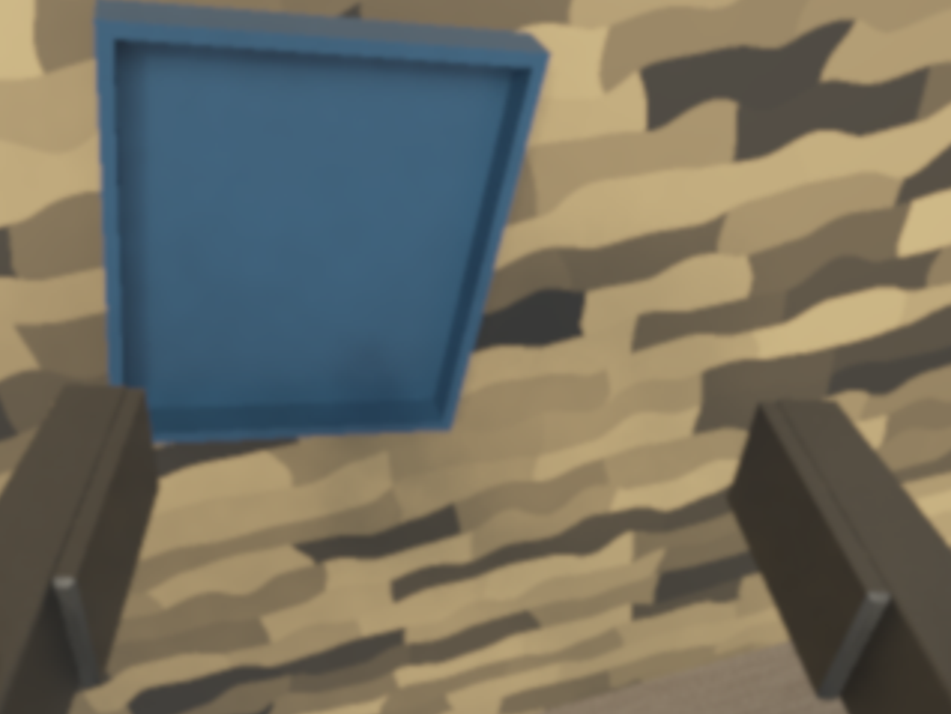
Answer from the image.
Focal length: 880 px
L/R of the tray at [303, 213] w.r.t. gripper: left
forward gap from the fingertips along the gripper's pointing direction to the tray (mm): 95
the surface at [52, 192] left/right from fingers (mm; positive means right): -77
